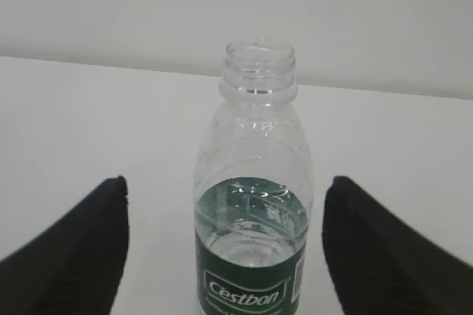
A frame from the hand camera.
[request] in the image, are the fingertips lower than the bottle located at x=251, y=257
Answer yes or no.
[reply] No
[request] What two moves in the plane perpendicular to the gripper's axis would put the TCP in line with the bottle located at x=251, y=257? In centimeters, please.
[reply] right: 1.2; down: 6.3
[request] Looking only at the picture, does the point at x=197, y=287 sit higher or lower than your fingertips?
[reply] Lower
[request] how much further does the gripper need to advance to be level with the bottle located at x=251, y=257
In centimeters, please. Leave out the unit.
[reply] 4.0
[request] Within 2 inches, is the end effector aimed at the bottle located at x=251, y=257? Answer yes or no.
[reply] No
